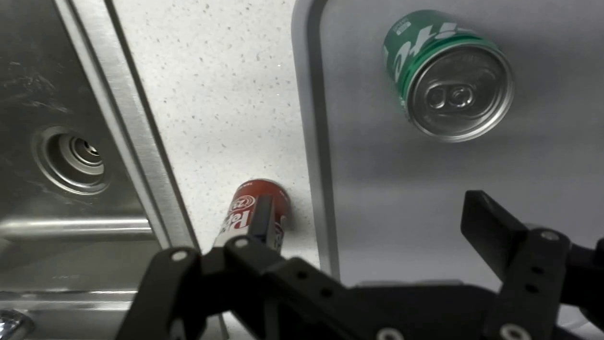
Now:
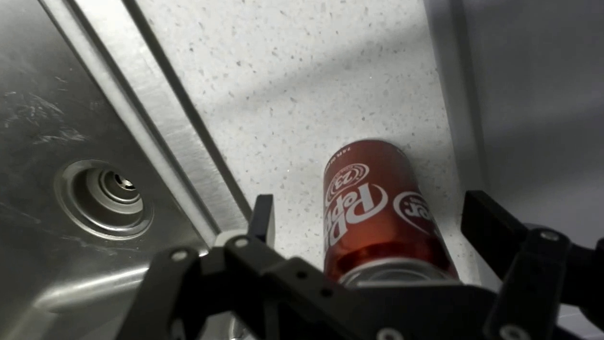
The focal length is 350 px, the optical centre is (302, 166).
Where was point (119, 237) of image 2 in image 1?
[78, 191]
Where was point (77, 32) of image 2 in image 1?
[92, 72]
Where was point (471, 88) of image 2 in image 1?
[327, 167]
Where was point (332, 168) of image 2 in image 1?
[238, 192]
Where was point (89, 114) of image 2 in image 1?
[76, 95]
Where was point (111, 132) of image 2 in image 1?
[91, 112]
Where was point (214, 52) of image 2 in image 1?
[179, 106]
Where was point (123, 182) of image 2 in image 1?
[89, 147]
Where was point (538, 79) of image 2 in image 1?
[366, 171]
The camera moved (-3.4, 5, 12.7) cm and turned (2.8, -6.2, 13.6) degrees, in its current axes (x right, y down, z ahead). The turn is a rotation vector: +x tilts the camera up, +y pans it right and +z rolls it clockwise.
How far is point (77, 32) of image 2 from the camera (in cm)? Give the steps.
Same point in image 1: (92, 72)
Lens distortion: small
Without the rotation = (92, 72) rotated by (-2.8, 6.2, -13.6) degrees = (129, 139)
Shift in y = 139 - 32 = 107 px
Pixels from centre = 139 - 166 = -27 px
Depth = (focal length * move down - pixels from centre * move ahead) / shift = (350 * 5 - (-27) * 12.7) / 107 = (1750 - (-342.9)) / 107 = 2092.9 / 107 = 19.6 cm
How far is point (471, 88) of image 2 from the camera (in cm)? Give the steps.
Same point in image 1: (327, 167)
Lens distortion: small
Without the rotation = (327, 167) rotated by (-2.8, 6.2, -13.6) degrees = (367, 174)
Shift in x = 367 - 471 = -104 px
Pixels from centre = 367 - 302 = 65 px
Depth = (focal length * move right - pixels from centre * move ahead) / shift = (350 * (-3.4) - 65 * 12.7) / (-104) = (-1190 - 825.5) / (-104) = -2015.5 / (-104) = 19.4 cm
